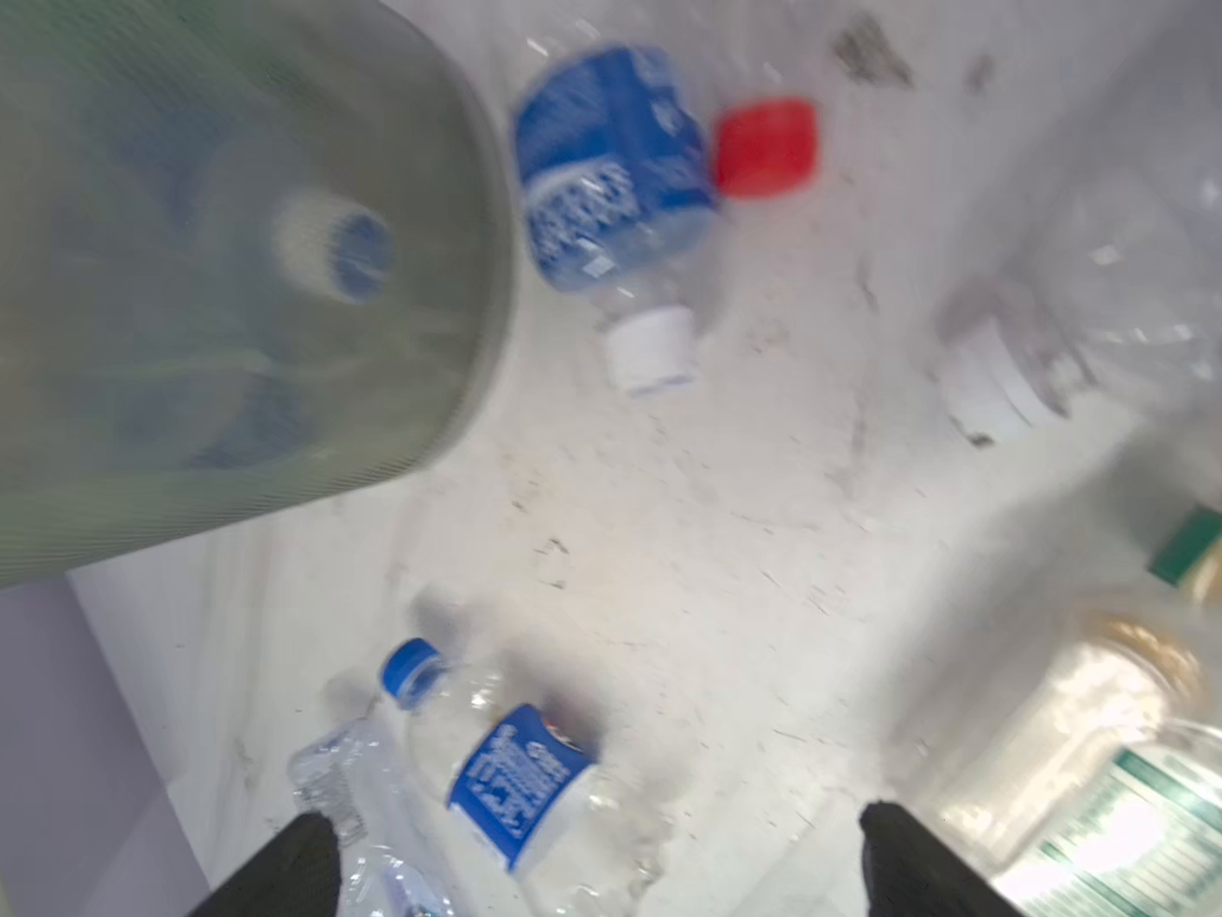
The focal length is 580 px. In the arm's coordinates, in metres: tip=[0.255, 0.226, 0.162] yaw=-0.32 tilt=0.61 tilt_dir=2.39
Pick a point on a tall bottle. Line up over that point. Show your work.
Tall bottle: at (606, 131)
Spot straight below the gripper: (811, 570)
Gap right in the image ~ -0.055 m
Gap up in the image ~ 0.132 m
Image right, in the arm's axes = (cos(yaw), sin(yaw)) = (cos(-0.32), sin(-0.32)) = (0.949, -0.315)
Image up, in the arm's axes = (-sin(yaw), cos(yaw)) = (0.315, 0.949)
Move = gap right * image right + gap up * image up = -0.055 * (0.949, -0.315) + 0.132 * (0.315, 0.949) = (-0.011, 0.143) m
Goal = tip + move = (0.255, 0.226) + (-0.011, 0.143) = (0.244, 0.369) m
Length of the move = sqrt((-0.011)**2 + 0.143**2) = 0.143 m
Lined up before moving (within 0.02 m)? 0.143 >= 0.02, so no
